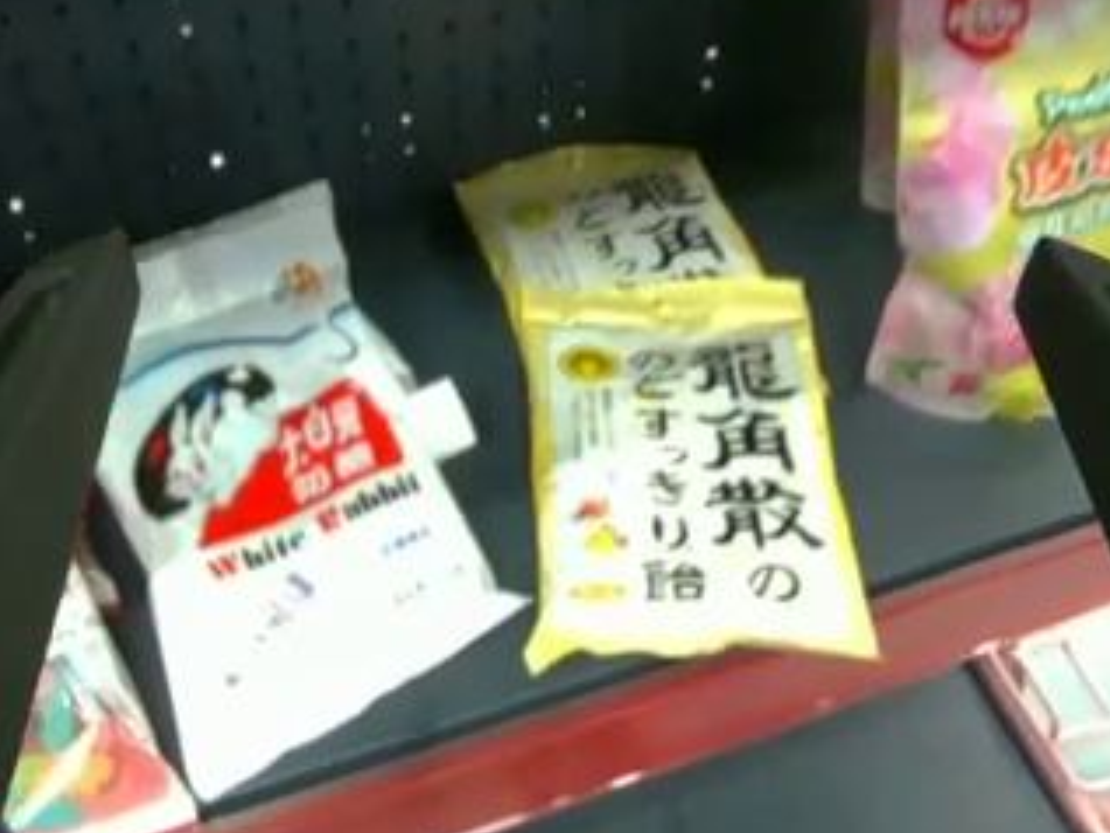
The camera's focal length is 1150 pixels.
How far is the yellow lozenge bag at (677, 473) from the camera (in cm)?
46.9
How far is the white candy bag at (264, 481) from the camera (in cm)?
44.1
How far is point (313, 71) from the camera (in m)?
0.535
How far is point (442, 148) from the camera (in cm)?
59.4
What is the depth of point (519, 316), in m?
0.539
